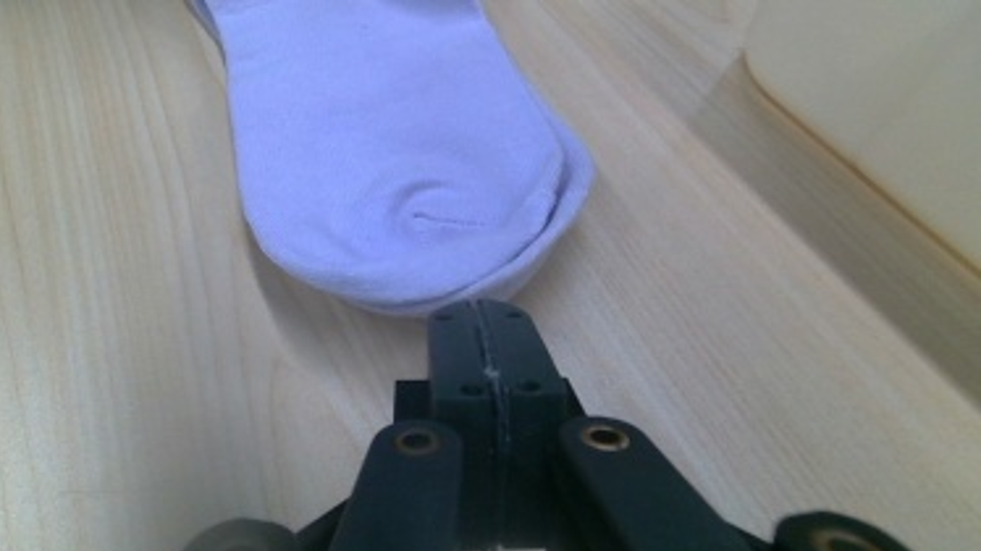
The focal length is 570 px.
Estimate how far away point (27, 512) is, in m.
0.118
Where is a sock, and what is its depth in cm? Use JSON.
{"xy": [394, 145], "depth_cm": 15.1}
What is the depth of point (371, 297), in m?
0.106
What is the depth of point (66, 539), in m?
0.115
